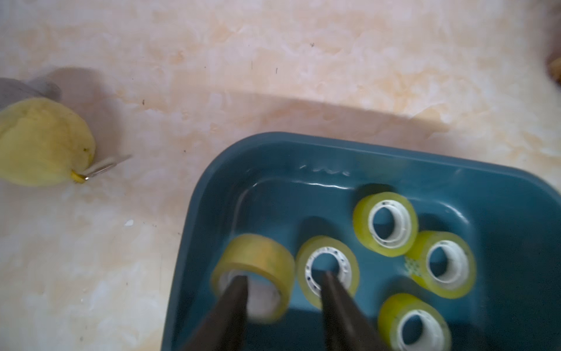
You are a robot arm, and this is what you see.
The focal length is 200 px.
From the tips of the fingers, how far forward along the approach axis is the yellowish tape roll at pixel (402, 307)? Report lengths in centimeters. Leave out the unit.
3.1
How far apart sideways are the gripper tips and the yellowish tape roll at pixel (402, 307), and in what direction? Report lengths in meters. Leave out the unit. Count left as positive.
-0.093
